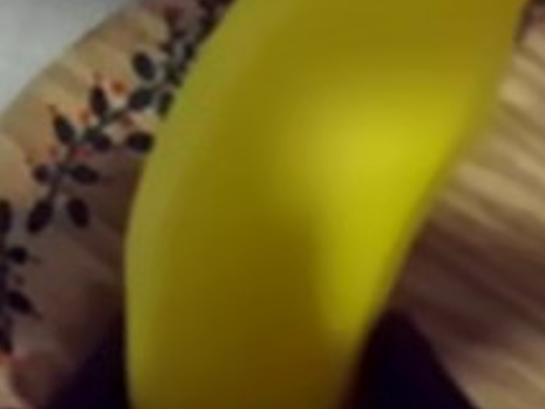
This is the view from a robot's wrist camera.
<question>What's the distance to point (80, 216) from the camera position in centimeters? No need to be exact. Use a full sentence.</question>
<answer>From where the picture was taken, point (80, 216) is about 24 centimeters away.</answer>
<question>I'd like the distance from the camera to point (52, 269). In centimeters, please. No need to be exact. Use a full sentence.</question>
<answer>The distance from the camera to point (52, 269) is 24 centimeters.</answer>
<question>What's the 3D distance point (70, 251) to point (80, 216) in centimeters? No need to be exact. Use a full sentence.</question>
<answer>From point (70, 251) to point (80, 216) it is 1 centimeter.</answer>
